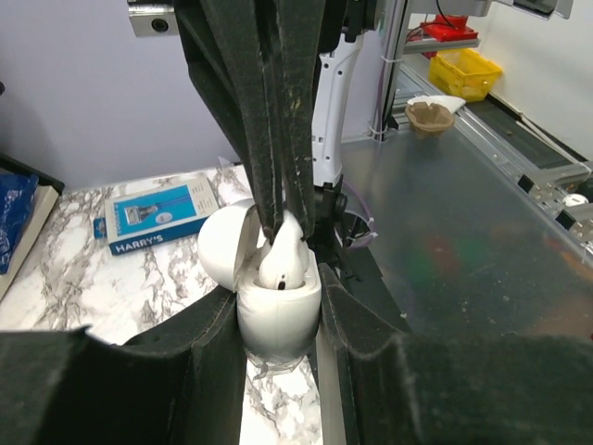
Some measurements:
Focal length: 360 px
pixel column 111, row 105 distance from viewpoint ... 26.5 in
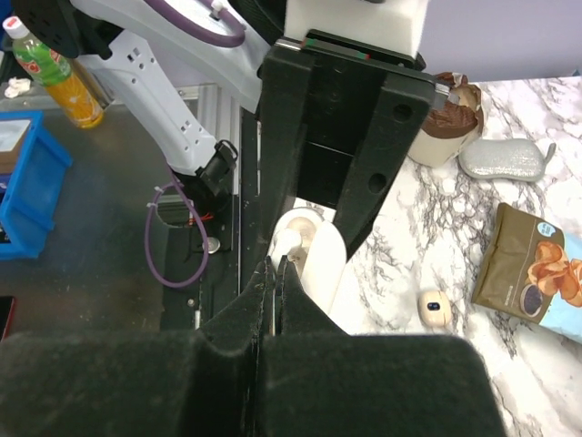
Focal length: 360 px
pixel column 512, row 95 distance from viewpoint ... 29.2 in
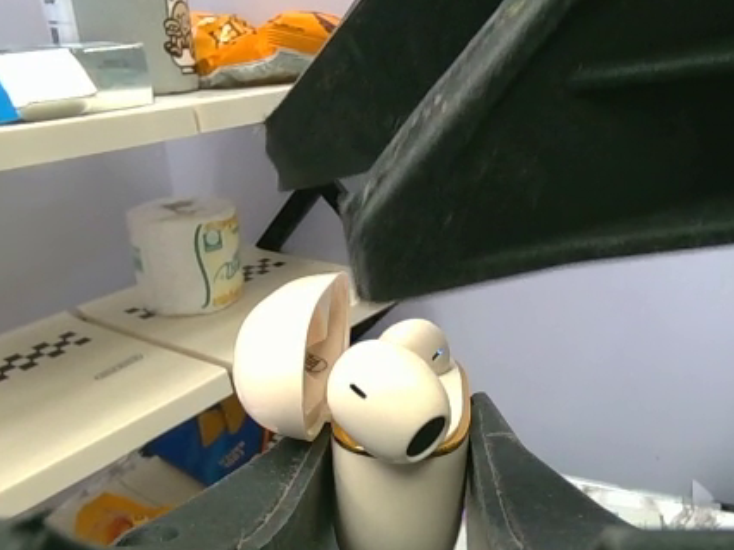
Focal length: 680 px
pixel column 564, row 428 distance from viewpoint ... 30.3 in
